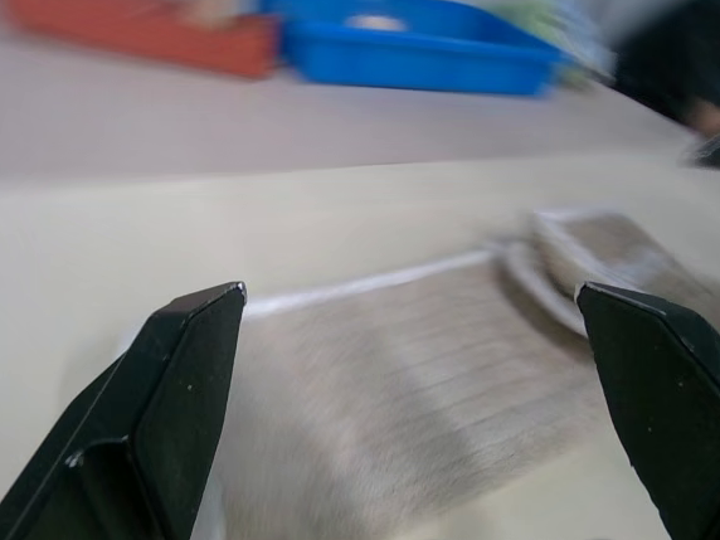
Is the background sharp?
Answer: No, the background is blurry.
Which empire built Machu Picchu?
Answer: Machu Picchu was built by the Inca Empire.
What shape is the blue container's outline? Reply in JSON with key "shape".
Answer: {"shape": "rectangular"}
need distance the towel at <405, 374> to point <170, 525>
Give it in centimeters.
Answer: 15.1 centimeters.
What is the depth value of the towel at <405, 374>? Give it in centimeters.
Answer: 21.1 centimeters.
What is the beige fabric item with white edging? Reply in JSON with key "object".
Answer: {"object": "towel or cloth"}
